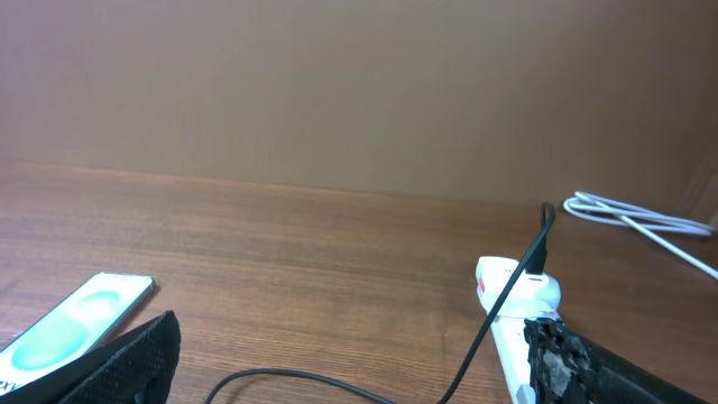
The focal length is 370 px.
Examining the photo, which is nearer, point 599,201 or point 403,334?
point 403,334

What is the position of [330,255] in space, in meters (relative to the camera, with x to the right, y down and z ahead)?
(-0.032, 0.069, 0.462)

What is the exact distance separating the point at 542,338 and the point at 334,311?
0.299 m

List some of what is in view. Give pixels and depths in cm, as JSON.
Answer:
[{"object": "phone", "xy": [67, 327], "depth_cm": 32.3}, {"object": "white lead", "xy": [640, 217], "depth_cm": 60.3}, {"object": "socket", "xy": [494, 275], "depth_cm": 35.4}, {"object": "charger", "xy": [503, 315], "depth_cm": 33.9}]

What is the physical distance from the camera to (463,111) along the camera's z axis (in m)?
0.584

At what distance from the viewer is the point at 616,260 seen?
49.2 centimetres

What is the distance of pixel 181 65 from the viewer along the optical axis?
0.587 meters

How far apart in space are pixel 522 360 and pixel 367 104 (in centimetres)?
42.7

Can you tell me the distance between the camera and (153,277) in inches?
15.74

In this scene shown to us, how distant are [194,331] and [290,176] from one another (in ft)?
1.184

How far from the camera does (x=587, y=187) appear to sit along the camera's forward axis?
2.043ft

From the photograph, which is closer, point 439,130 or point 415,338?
point 415,338

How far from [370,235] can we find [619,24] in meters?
0.466

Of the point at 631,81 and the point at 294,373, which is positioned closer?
the point at 294,373

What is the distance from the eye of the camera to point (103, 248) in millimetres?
446

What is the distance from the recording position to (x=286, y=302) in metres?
0.379

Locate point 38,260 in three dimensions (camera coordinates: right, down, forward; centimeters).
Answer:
(-36.4, 6.9, 41.5)

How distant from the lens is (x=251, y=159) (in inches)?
25.45
